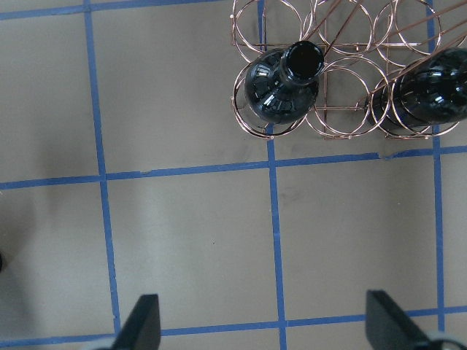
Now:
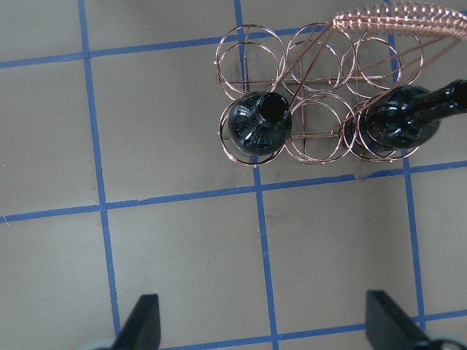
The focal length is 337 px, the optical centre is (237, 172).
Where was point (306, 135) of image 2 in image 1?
[328, 107]
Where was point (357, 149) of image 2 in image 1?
[386, 124]
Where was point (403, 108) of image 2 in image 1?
[451, 73]
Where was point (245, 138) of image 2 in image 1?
[264, 103]
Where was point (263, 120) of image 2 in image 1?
[290, 76]
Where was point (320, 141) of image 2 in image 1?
[343, 114]
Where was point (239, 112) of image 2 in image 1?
[258, 73]
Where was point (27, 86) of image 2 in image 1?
[21, 41]
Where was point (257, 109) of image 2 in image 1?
[284, 62]
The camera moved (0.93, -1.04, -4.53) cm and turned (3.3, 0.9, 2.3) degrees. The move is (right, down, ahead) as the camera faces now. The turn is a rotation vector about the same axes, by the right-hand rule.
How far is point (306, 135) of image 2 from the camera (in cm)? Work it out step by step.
In image 1: (328, 107)
Lens distortion: small
With the camera's turn undone = (328, 107) rotated by (-3.3, -0.9, -2.3) degrees = (319, 124)
Shift in x = 319 - 306 = 13 px
Pixels from centre = 319 - 237 = 82 px
Depth = (focal length * move right - pixels from centre * move ahead) / shift = (337 * 0.93 - 82 * (-4.53)) / 13 = (313.41 - (-371.46)) / 13 = 684.87 / 13 = 52.7 cm
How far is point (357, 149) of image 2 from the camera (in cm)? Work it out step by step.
In image 1: (386, 124)
Lens distortion: small
With the camera's turn undone = (386, 124) rotated by (-3.3, -0.9, -2.3) degrees = (377, 138)
Shift in x = 377 - 357 = 20 px
Pixels from centre = 377 - 237 = 140 px
Depth = (focal length * move right - pixels from centre * move ahead) / shift = (337 * 0.93 - 140 * (-4.53)) / 20 = (313.41 - (-634.2)) / 20 = 947.61 / 20 = 47.4 cm
